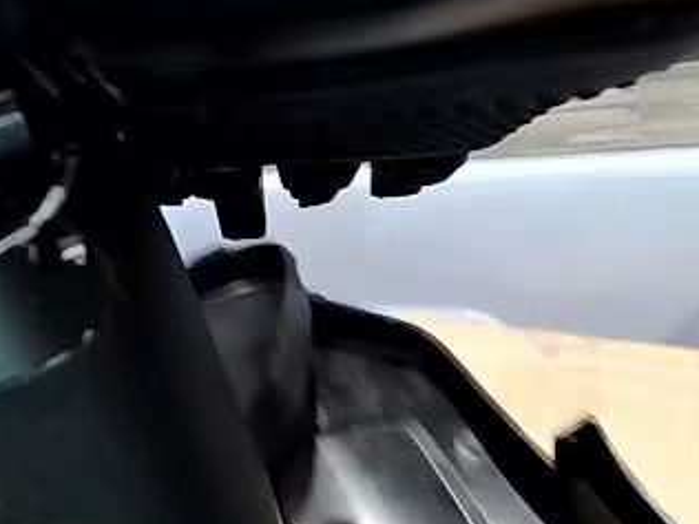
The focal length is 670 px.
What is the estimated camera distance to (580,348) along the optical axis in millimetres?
290

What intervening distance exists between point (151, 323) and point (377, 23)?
30 mm

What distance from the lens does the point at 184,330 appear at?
0.201 ft

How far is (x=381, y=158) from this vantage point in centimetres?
7.8

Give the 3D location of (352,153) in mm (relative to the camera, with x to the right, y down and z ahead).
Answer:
(0, -11, 74)

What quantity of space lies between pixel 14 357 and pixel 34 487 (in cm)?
1.2

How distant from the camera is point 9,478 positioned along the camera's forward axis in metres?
0.050

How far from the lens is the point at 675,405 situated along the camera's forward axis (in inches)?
10.38

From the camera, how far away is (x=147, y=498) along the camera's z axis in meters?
0.054

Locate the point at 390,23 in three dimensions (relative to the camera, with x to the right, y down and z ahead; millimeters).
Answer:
(3, -18, 53)

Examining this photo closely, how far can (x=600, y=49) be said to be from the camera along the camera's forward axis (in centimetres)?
5.9

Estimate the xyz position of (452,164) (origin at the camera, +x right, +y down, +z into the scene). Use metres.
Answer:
(0.015, -0.014, 0.106)

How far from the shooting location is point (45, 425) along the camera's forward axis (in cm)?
4.9

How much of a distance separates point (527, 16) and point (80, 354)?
43 mm

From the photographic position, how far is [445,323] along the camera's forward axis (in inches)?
12.21

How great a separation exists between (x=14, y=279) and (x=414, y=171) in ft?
0.237
